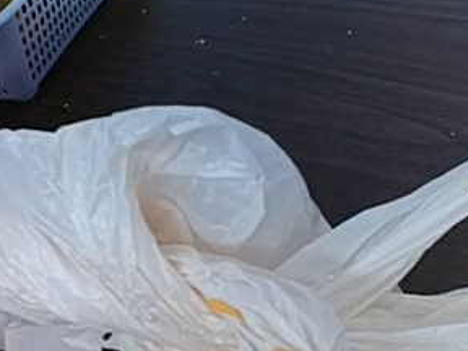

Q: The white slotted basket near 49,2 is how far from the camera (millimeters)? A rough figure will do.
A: 490 mm
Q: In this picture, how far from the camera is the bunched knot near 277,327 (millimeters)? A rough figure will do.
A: 90 mm
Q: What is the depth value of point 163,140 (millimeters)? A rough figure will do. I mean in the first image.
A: 118 mm
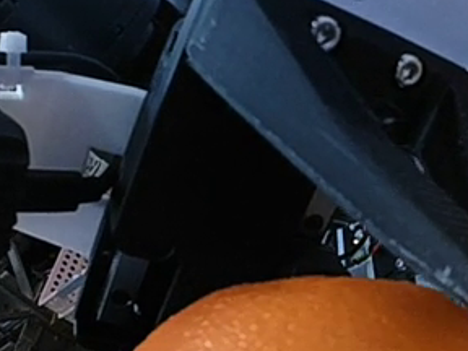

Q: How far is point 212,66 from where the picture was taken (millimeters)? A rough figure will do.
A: 93 mm
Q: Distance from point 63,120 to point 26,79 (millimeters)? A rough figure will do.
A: 14 mm
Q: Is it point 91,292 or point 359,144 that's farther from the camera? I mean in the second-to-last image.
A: point 359,144
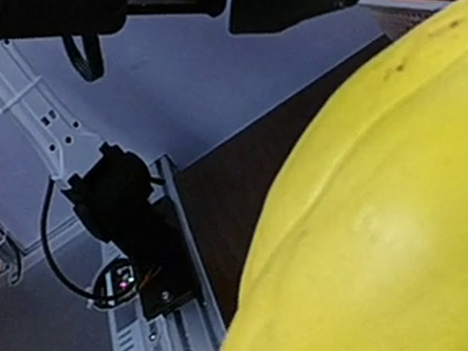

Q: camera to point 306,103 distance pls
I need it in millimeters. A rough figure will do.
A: 732 mm
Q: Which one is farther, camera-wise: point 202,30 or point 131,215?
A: point 202,30
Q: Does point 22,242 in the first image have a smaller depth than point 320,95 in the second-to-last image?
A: no
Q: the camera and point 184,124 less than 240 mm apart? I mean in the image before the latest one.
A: yes
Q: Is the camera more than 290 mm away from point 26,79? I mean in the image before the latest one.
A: no
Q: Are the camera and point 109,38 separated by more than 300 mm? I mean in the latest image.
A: yes
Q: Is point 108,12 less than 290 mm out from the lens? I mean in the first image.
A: no
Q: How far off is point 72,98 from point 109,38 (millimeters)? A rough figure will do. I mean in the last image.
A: 100 mm
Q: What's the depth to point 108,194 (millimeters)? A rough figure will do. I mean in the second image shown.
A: 142 mm
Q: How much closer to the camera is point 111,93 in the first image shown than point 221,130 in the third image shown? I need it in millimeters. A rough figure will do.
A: 325 mm
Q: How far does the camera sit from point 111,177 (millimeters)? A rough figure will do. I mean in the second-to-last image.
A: 141 mm
